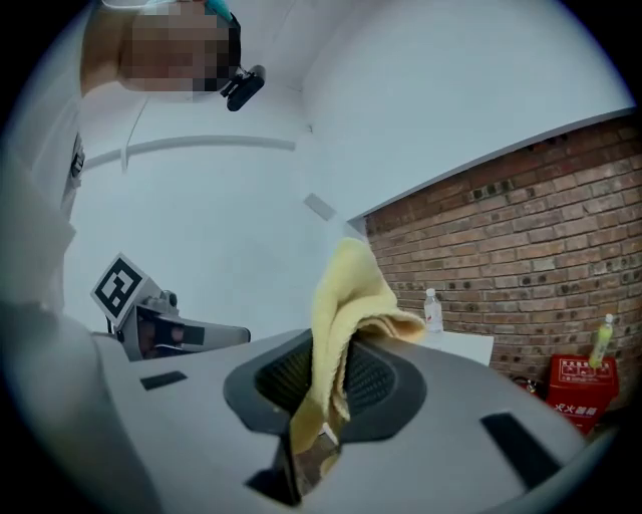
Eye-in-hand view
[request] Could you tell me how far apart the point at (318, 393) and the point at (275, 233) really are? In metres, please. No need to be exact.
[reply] 0.92 metres.
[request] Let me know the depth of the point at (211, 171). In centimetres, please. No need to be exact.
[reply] 75 centimetres.
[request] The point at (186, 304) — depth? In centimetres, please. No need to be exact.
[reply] 61 centimetres.
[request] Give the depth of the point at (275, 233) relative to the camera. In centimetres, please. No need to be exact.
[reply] 92 centimetres.
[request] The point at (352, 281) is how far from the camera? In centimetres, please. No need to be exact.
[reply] 10 centimetres.
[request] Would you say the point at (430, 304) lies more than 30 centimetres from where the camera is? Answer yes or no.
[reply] Yes.
